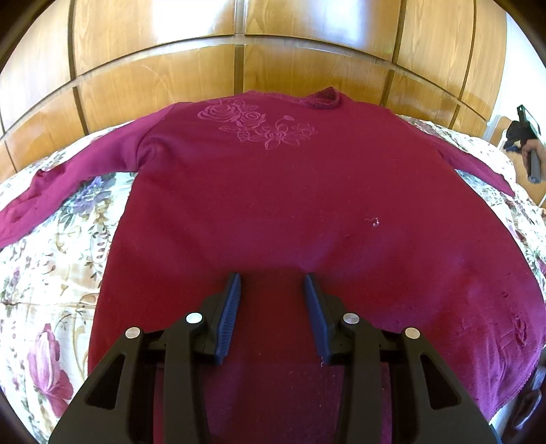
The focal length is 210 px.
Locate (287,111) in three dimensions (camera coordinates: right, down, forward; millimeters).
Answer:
(17, -146, 236)

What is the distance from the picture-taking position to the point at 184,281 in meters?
0.103

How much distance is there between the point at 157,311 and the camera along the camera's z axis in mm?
89

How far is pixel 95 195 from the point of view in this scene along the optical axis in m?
0.155

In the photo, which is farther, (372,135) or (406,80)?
(406,80)

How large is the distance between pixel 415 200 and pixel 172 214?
19.7 centimetres

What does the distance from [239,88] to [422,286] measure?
0.456m

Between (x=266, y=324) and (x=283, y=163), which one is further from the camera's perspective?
(x=283, y=163)

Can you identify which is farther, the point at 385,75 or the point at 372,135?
the point at 385,75

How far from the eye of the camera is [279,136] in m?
0.202

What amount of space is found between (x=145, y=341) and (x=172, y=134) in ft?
0.598

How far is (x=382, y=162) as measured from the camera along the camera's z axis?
18.7 cm

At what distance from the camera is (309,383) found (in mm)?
74

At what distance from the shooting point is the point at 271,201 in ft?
0.470

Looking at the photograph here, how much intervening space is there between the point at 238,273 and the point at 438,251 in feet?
0.486

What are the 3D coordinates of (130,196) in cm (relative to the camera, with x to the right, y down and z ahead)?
(-11.5, -2.5, 13.8)

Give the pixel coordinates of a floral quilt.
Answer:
[51,273]

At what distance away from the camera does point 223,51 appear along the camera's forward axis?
0.984 feet
